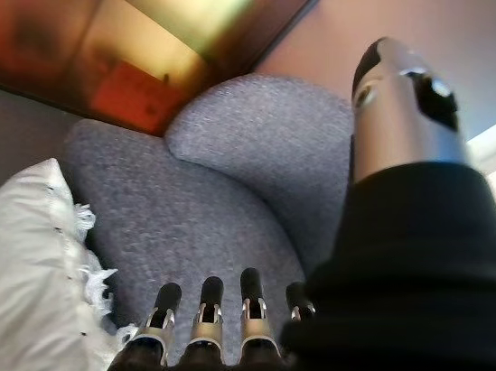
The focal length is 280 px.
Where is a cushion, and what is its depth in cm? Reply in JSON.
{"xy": [276, 134], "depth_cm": 71.5}
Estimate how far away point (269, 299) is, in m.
0.582
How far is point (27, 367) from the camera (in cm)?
29.6
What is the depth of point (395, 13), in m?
0.862
